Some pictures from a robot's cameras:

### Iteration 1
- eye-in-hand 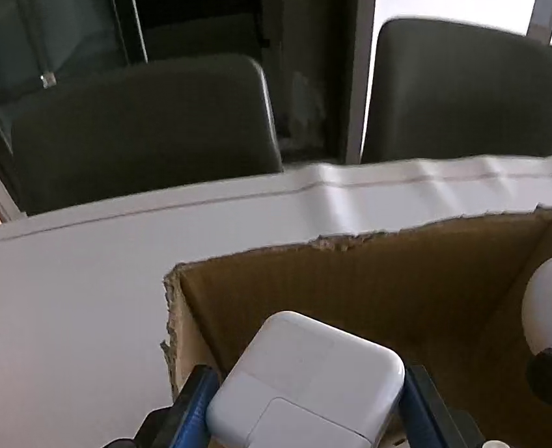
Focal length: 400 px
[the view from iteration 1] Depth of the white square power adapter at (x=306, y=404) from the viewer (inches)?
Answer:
~3.7 inches.

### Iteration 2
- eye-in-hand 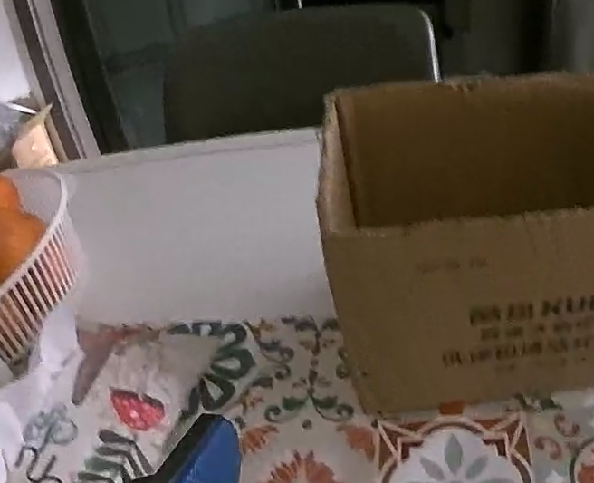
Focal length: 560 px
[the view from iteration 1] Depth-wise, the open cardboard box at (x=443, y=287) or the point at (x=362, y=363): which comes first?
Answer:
The point at (x=362, y=363).
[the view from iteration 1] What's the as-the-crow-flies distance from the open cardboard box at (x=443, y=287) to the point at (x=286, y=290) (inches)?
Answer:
~4.2 inches.
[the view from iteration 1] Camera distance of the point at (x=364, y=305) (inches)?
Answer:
~9.5 inches.
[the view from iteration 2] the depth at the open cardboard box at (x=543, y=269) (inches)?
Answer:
~9.9 inches.
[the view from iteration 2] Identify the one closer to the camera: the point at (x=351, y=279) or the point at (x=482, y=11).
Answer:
The point at (x=351, y=279).
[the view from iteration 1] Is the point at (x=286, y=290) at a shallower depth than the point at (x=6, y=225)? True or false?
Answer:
True.
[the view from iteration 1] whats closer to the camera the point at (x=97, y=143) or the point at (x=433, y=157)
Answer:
The point at (x=97, y=143).
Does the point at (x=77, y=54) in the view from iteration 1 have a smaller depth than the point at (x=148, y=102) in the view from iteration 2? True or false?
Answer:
True.
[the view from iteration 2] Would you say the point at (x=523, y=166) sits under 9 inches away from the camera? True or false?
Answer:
False.
